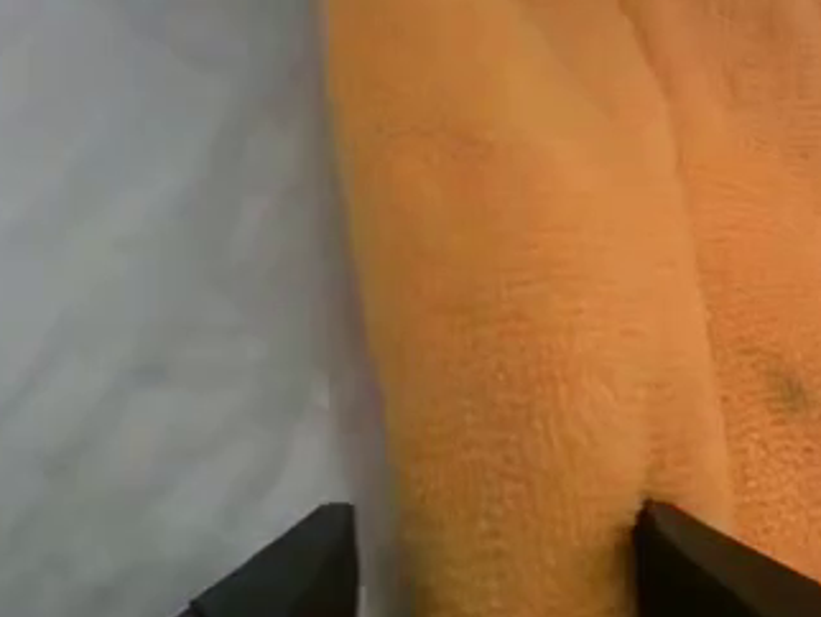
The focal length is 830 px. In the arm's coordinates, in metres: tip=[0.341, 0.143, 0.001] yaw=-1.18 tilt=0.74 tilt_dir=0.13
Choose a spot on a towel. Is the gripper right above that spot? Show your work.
Towel: pixel (786, 179)
Going straight down, the gripper lands at: (495, 536)
Offset right in the image ≈ 0.064 m
Offset up in the image ≈ 0.072 m
Image right, in the arm's axes = (cos(yaw), sin(yaw)) = (cos(-1.18), sin(-1.18)) = (0.381, -0.925)
Image up, in the arm's axes = (-sin(yaw), cos(yaw)) = (0.925, 0.381)
Move = offset right × image right + offset up × image up = 0.064 × (0.381, -0.925) + 0.072 × (0.925, 0.381) = (0.091, -0.032) m
Target = tip + move = (0.341, 0.143) + (0.091, -0.032) = (0.432, 0.111) m
Distance to move = √(0.091² + (-0.032)²) = 0.096 m
Lined up (within 0.02 m)? 0.096 ≥ 0.02, so no
